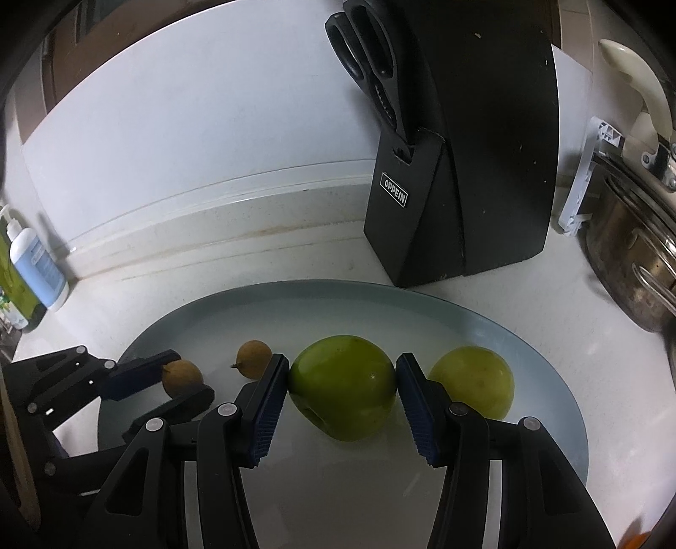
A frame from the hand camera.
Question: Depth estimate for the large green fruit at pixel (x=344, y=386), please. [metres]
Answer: 0.098 metres

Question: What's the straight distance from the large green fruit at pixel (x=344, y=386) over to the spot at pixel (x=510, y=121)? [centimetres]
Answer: 16.8 centimetres

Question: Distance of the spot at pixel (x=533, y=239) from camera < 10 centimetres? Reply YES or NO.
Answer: NO

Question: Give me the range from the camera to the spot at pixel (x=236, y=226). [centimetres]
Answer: 25.1 centimetres

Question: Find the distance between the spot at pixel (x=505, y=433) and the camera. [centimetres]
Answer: 6.4 centimetres

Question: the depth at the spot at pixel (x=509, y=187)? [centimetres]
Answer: 14.2 centimetres

